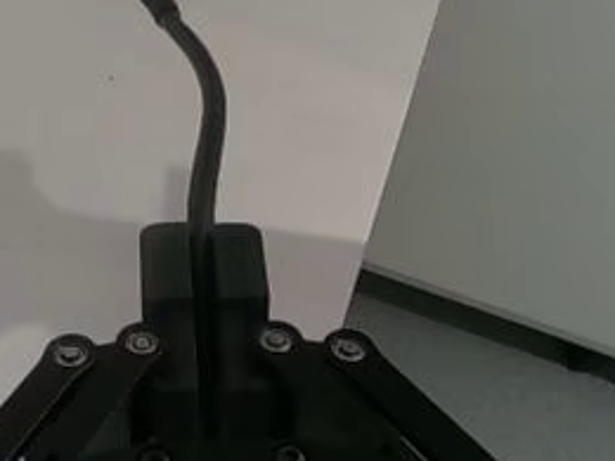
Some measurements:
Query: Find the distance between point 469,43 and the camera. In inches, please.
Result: 40.7 in
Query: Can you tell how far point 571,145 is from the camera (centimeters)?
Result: 110.9 cm
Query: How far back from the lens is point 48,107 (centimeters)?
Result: 39.2 cm
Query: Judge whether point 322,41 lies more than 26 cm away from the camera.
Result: yes
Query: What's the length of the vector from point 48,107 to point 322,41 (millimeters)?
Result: 149 mm
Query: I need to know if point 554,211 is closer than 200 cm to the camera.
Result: yes
